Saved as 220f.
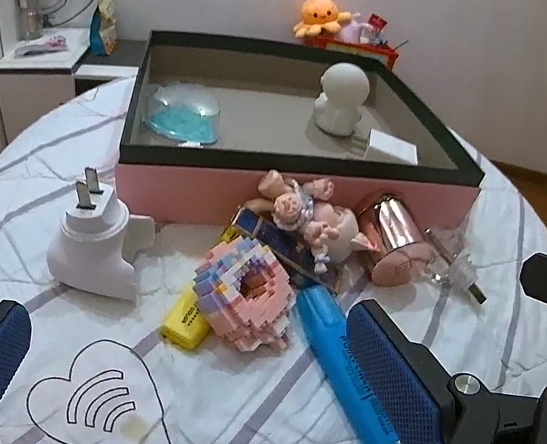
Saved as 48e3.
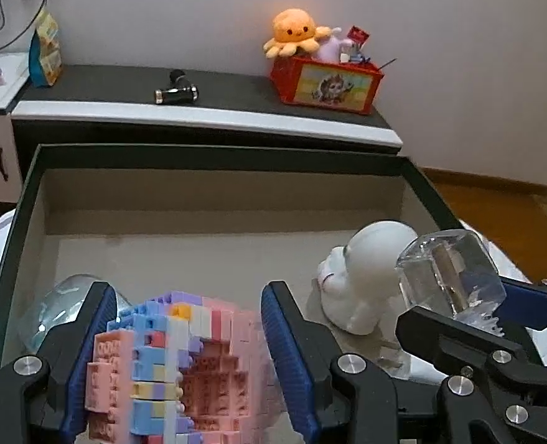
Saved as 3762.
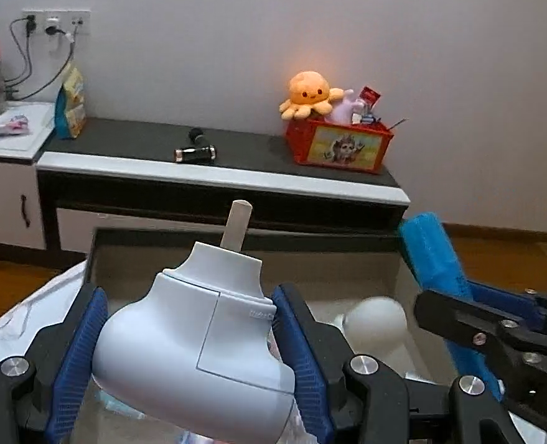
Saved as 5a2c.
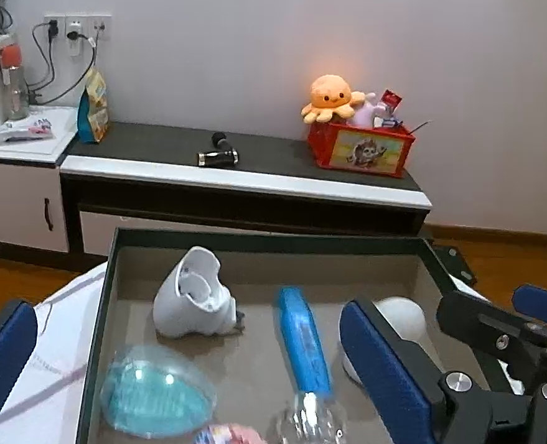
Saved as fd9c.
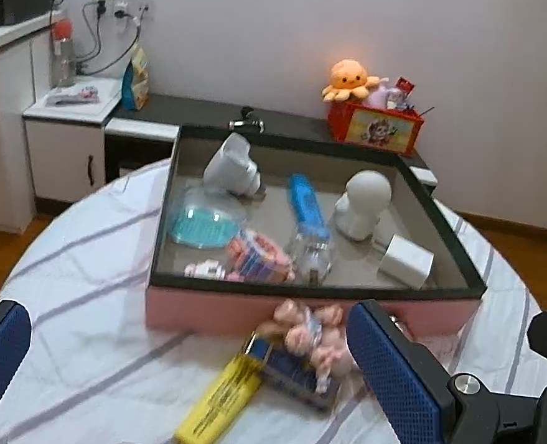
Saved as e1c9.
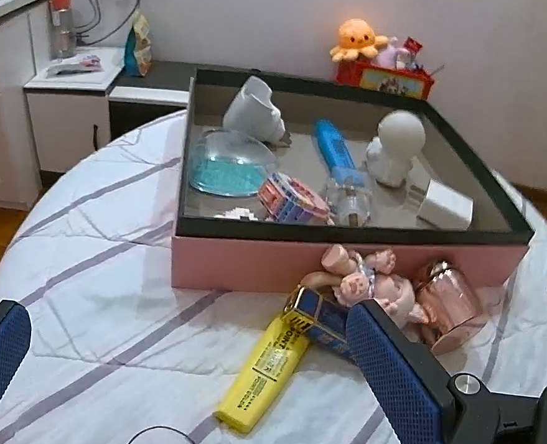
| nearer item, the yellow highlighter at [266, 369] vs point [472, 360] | the yellow highlighter at [266, 369] |
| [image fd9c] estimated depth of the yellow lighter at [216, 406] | 22.2 cm |
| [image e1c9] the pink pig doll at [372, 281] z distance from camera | 22.5 cm |
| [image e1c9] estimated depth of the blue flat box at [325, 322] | 21.1 cm |
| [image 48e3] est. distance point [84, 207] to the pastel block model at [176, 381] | 19.7 cm |
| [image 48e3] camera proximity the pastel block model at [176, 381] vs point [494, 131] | the pastel block model at [176, 381] |
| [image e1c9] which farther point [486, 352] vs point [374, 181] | point [374, 181] |
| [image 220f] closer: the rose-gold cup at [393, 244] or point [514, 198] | the rose-gold cup at [393, 244] |
